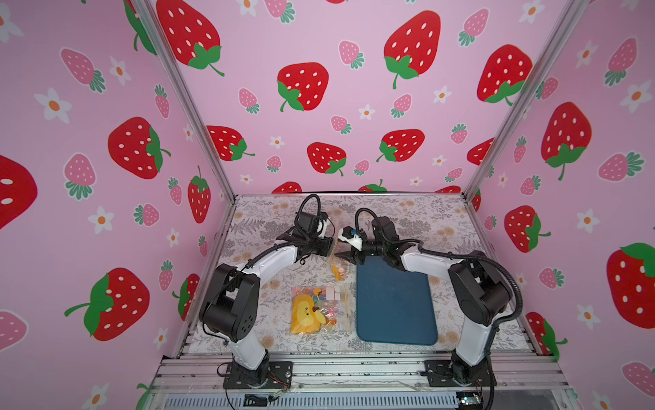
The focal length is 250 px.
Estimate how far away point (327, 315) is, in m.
0.86
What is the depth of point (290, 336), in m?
0.83
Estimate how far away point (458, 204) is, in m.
1.22
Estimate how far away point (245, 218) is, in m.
1.15
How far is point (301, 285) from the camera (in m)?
0.94
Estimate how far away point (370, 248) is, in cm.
80.2
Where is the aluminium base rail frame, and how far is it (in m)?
(409, 375), 0.765 m
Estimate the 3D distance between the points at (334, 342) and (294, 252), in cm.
37.6
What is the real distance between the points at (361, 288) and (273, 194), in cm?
66.6
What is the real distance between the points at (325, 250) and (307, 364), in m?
0.36
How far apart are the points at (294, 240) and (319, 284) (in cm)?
33.7
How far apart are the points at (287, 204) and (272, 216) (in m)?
0.10
